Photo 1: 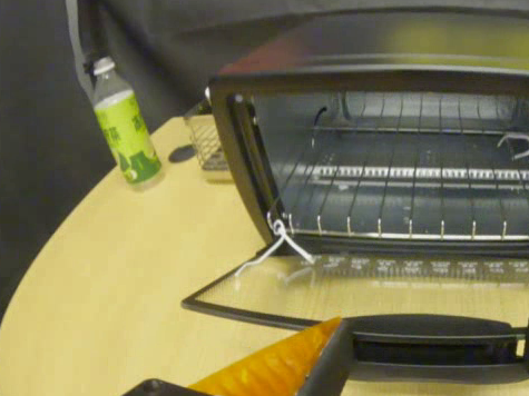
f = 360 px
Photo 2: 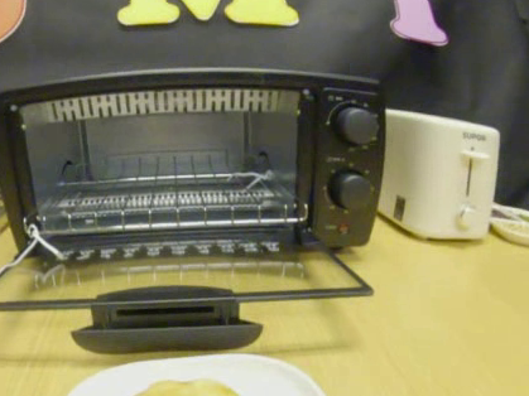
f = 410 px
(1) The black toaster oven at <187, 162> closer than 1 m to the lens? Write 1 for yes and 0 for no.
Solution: 1
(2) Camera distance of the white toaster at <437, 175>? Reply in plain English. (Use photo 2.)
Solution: The depth is 0.439 m.
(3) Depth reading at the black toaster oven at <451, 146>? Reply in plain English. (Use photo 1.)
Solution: It's roughly 0.354 m from the lens.
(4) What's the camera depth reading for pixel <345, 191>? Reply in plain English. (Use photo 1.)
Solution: That's 0.335 m.
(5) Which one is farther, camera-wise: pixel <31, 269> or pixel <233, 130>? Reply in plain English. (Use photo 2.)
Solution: pixel <233, 130>
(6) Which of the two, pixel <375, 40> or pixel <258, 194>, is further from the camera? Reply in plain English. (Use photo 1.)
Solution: Looks like pixel <258, 194>.
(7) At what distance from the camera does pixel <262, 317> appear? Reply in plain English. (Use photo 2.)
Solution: Depth: 0.283 m.
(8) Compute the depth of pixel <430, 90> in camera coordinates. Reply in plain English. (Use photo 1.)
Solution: Pixel <430, 90> sits about 0.172 m away.
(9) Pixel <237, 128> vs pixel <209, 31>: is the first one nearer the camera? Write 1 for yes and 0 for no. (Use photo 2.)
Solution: 1
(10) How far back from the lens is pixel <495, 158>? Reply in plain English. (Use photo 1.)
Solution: About 0.314 m from the camera.
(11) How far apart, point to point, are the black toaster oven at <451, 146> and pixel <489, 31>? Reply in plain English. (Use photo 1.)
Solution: I get 0.164 m.
